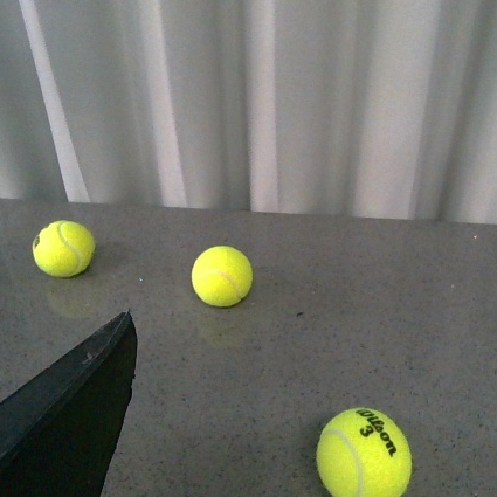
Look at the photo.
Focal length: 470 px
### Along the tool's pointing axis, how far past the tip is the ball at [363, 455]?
About 0.12 m.

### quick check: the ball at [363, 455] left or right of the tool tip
Right.

